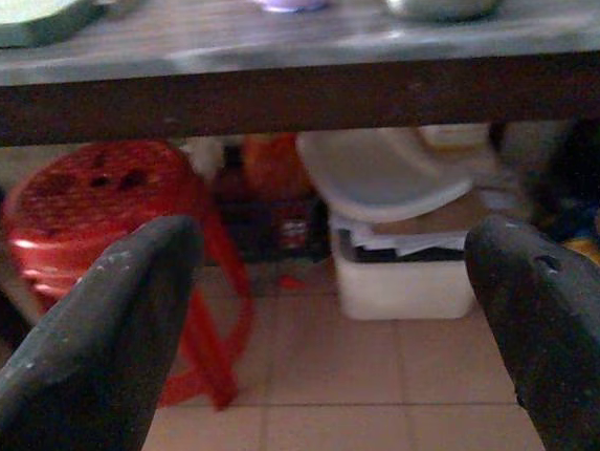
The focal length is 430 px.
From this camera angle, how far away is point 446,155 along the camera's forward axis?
0.905 metres

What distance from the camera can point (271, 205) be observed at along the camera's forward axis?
3.223 ft

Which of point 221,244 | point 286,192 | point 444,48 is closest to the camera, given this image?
point 444,48

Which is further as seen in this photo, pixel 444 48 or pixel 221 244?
pixel 221 244

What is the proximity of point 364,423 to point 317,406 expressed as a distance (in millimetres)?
96

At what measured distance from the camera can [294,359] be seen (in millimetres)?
913

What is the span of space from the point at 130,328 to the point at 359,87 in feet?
1.088

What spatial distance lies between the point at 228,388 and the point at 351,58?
0.707 m

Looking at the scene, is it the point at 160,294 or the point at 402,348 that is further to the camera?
the point at 402,348

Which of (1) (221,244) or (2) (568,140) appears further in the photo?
(2) (568,140)

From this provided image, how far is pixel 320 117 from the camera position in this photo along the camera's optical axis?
0.388 m

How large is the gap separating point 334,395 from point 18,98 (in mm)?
738

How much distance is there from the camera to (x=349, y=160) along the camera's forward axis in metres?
0.913

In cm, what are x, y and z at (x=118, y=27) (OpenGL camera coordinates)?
(-17.7, 19.4, -40.9)

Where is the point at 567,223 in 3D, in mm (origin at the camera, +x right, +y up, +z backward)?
(579, 4, -898)

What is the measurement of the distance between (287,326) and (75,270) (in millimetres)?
511

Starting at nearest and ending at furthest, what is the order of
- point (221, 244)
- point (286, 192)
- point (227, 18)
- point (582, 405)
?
1. point (582, 405)
2. point (227, 18)
3. point (221, 244)
4. point (286, 192)

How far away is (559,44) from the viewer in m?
0.324

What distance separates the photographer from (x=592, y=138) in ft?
3.277

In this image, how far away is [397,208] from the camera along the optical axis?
0.809 m

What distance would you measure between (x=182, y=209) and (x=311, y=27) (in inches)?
13.78

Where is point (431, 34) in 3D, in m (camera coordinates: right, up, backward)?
(0.108, 0.156, -0.336)

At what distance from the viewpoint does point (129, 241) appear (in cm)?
7.8
